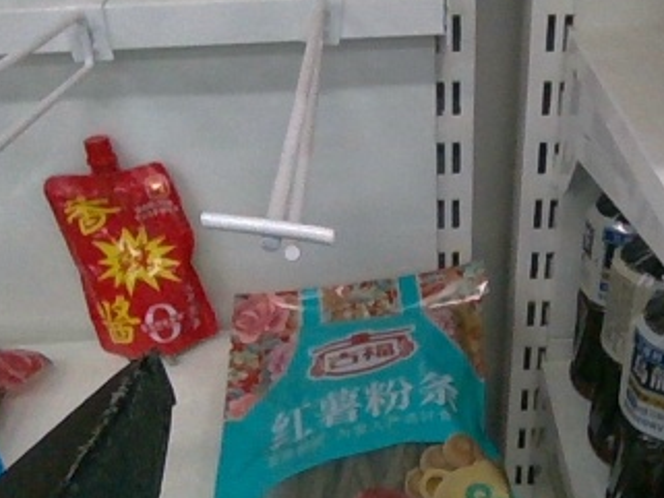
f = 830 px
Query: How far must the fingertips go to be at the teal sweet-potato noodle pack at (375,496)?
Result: About 15.1 inches straight-line.
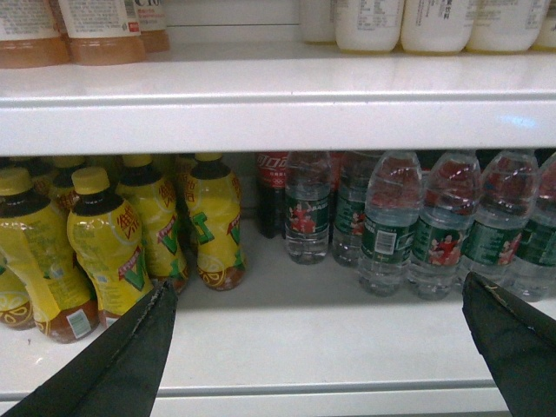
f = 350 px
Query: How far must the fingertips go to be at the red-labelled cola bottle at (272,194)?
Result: About 17.0 inches straight-line.
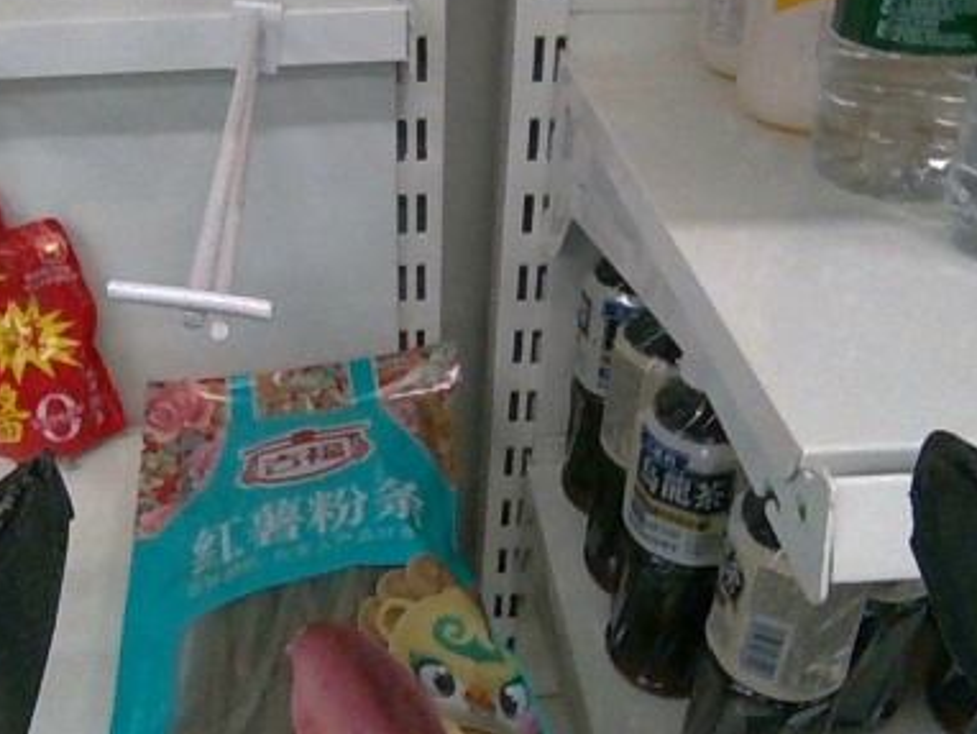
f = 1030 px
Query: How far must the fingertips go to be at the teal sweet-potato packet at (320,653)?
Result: About 14.8 inches straight-line.
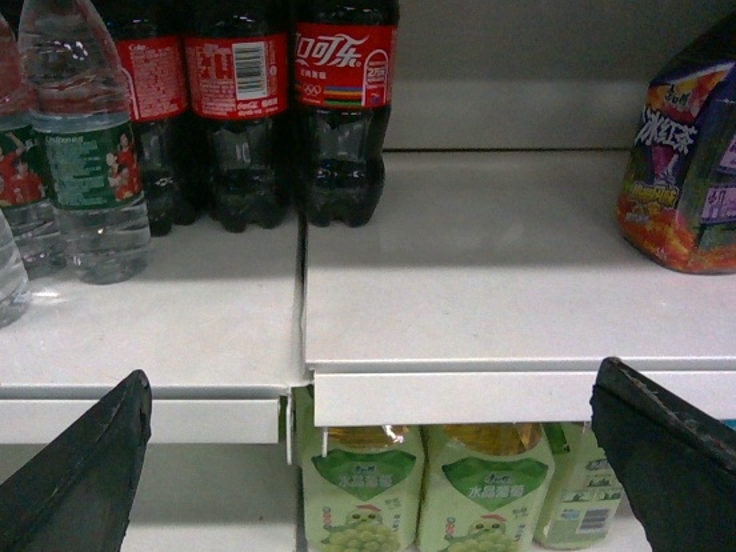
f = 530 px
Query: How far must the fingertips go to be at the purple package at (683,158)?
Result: About 14.5 inches straight-line.
